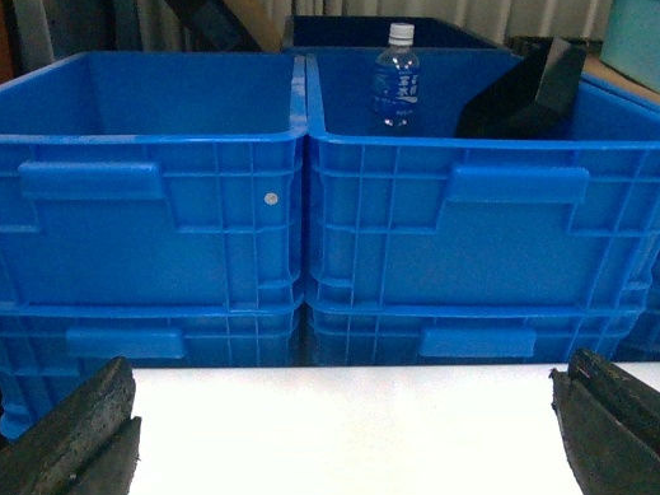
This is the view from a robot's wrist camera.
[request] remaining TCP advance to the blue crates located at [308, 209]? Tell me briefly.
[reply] I'd say 33.1 cm.
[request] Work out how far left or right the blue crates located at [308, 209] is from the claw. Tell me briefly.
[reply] 0.4 cm to the left, more or less.
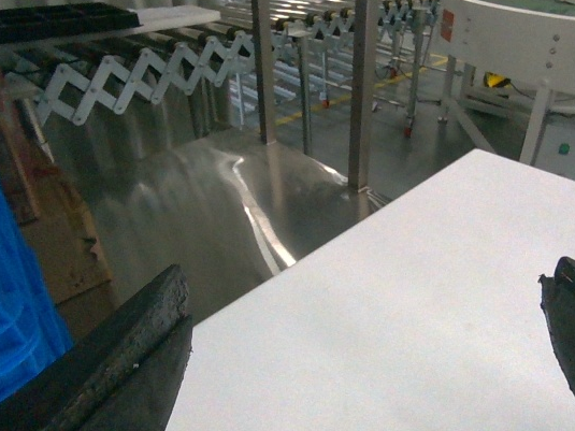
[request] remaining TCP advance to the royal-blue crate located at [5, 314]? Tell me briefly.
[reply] I'd say 14.5 cm.
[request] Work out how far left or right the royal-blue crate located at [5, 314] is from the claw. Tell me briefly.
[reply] 24.2 cm to the left, more or less.
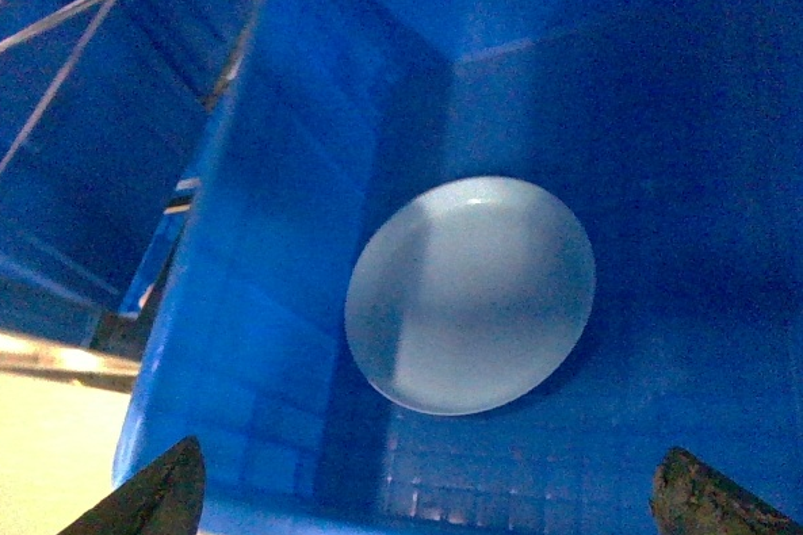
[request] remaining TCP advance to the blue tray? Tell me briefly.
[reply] I'd say 17.5 cm.
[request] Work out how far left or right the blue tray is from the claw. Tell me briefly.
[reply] 8.3 cm to the right, more or less.
